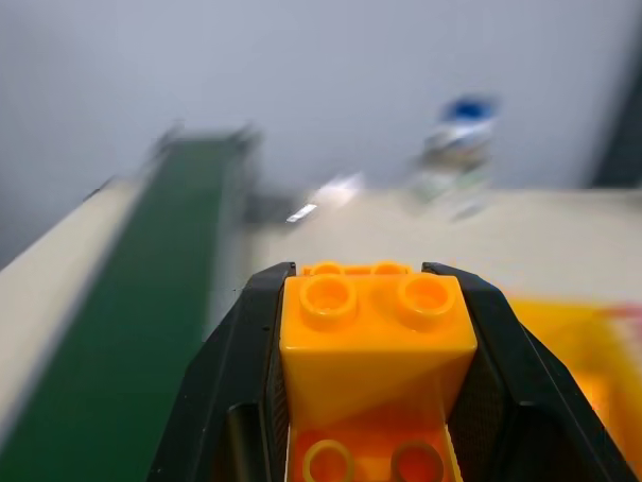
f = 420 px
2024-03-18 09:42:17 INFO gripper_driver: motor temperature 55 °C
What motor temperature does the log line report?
55 °C
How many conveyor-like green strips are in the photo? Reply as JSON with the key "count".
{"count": 1}
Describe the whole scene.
Two black gripper fingers hold orange plastic toy brickwork with round studs in the foreground. Behind it, out of focus, are a long green strip like a conveyor belt, a pale tabletop with a clear, blue-topped container on it, and a yellow object at the right. A plain greyish wall fills the background.
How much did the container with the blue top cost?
I can't tell its price from a photo.
The spot at (377, 340) or point (262, 217), which one's closer?
spot at (377, 340)
